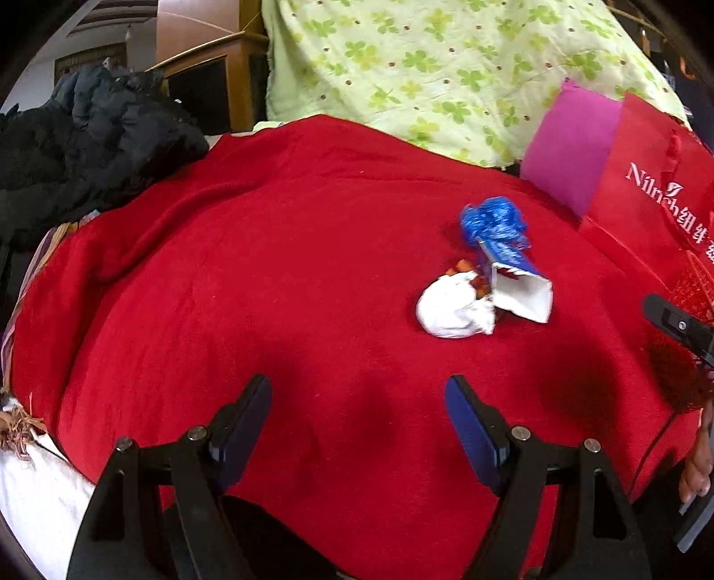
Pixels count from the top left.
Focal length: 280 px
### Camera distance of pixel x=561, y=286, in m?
0.289 m

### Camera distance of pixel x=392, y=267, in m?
0.306 m

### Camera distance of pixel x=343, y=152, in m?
0.554 m

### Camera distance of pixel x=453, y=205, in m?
0.424 m

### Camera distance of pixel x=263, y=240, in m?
0.342 m

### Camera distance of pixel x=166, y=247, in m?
0.339 m

